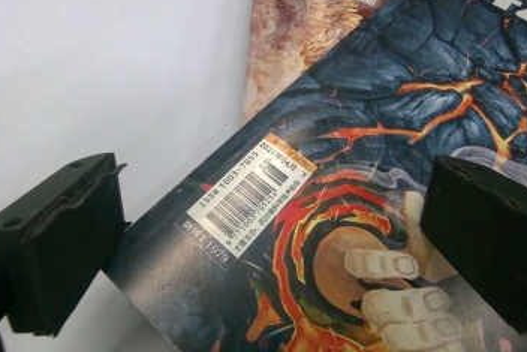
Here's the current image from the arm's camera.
Before I do anything, I need to know how wide the barcode label at (x=223, y=220) is. Measure in inches. Number only.
0.7
